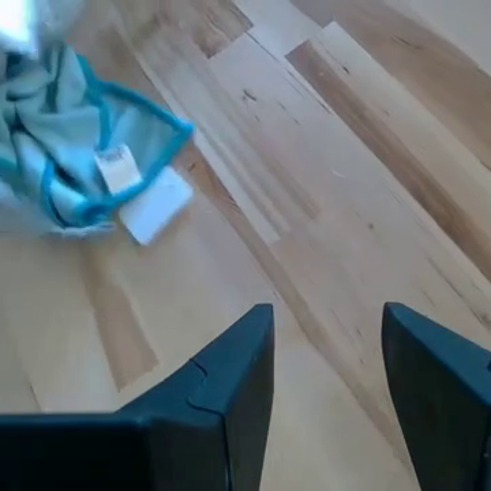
The estimated width of the teal towel is 5.1 inches.
The width across the white tag at (115, 162) works out to 0.9 inches.
The camera depth at the teal towel is 11.9 inches.
